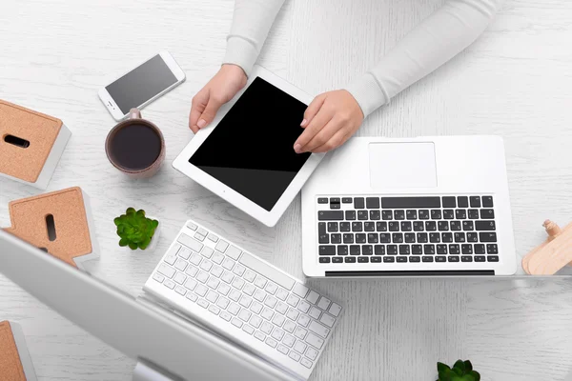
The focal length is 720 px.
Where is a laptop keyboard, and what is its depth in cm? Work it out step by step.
Position in the image: (406, 230)
Endpoints: (318, 230), (494, 230)
Size in pixels = 494 - 318 = 176 px
True size ≈ 26.4 cm
Distance = focal length × true size / size in pixels = 720 × 26.4 / 176 = 108.0 cm
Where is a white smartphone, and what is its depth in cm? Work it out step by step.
Position in the image: (141, 85)
Endpoints: (105, 106), (177, 65)
Size in pixels = √((177 - 105)² + (106 - 65)²) = 83 px
True size ≈ 13.5 cm
Distance = focal length × true size / size in pixels = 720 × 13.5 / 83 = 117.1 cm
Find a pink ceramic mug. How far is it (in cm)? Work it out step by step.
Position in the image: (135, 146)
Endpoints: (129, 111), (146, 177)
Size in pixels = √((146 - 129)² + (177 - 111)²) = 68 px
True size ≈ 10.3 cm
Distance = focal length × true size / size in pixels = 720 × 10.3 / 68 = 109.1 cm
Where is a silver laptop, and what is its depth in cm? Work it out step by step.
Position in the image: (409, 209)
Endpoints: (302, 216), (508, 203)
Size in pixels = √((508 - 302)² + (216 - 203)²) = 206 px
True size ≈ 31.3 cm
Distance = focal length × true size / size in pixels = 720 × 31.3 / 206 = 109.4 cm
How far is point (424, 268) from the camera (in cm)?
107.5
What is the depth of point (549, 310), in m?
1.108
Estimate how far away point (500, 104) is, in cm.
116.4
